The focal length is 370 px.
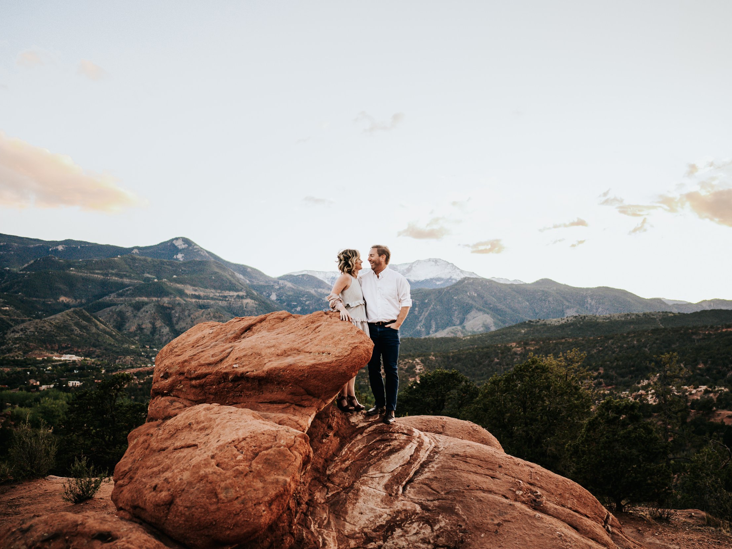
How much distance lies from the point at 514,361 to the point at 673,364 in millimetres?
30576

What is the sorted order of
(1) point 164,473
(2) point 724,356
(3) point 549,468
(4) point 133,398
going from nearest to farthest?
1. (1) point 164,473
2. (3) point 549,468
3. (2) point 724,356
4. (4) point 133,398

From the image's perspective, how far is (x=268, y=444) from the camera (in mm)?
6348

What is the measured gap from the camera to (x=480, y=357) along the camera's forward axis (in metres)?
75.5

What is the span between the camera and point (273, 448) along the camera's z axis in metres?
6.32

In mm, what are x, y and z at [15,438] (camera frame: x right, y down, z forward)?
(-23041, 10859, 25287)

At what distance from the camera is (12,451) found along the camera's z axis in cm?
1863

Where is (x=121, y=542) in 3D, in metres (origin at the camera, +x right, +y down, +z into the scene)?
(-3.21, 3.53, 4.99)

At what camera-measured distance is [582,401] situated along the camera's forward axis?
1096 inches

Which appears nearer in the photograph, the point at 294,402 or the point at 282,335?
the point at 294,402

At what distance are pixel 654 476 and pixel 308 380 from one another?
62.4ft

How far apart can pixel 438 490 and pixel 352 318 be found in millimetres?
4188

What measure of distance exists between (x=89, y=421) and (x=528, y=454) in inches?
1363

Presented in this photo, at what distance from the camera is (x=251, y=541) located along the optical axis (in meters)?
6.15

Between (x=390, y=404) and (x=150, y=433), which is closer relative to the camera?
(x=150, y=433)

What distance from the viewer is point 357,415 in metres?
10.2

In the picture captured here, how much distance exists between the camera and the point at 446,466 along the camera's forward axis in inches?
339

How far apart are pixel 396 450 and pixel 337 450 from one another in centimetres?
143

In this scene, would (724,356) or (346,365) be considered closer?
(346,365)

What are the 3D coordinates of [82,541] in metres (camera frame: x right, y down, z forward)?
(-3.65, 3.46, 4.92)

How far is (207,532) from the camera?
546 centimetres

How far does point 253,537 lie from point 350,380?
15.0 ft

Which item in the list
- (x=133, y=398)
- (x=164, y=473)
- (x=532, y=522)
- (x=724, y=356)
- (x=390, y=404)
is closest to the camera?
(x=164, y=473)
